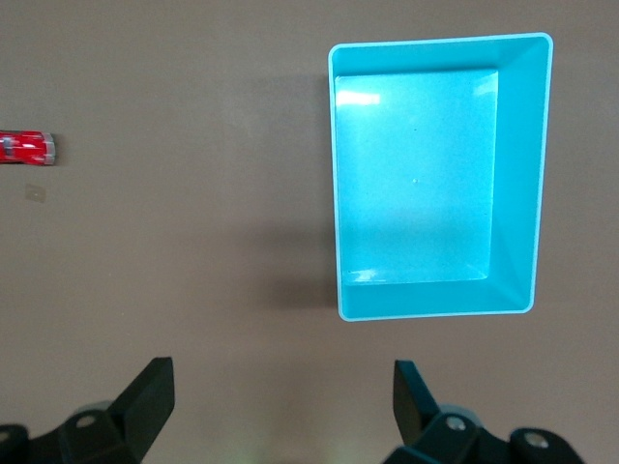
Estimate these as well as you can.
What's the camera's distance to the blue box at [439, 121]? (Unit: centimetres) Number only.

50.9

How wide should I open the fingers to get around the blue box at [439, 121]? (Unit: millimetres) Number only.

256

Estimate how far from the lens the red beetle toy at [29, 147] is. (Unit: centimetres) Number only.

49.6

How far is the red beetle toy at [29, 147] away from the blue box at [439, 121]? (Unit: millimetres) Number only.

553

